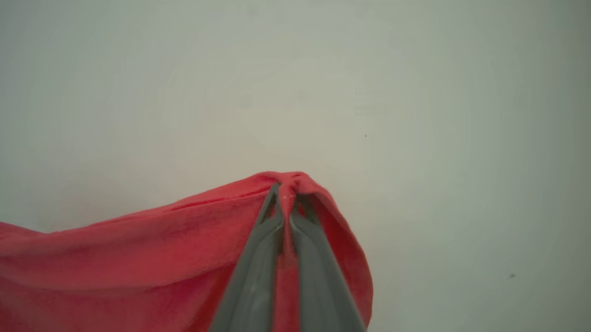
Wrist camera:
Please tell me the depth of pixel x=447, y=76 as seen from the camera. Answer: About 11.5 inches.
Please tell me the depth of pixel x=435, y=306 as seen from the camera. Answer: About 15.5 inches.
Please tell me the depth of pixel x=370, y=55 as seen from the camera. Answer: About 12.2 inches.
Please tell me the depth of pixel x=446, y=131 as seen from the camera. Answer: About 12.2 inches.
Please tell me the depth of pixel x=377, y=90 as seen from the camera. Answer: About 12.4 inches.
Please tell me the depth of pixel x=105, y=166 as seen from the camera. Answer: About 17.7 inches.
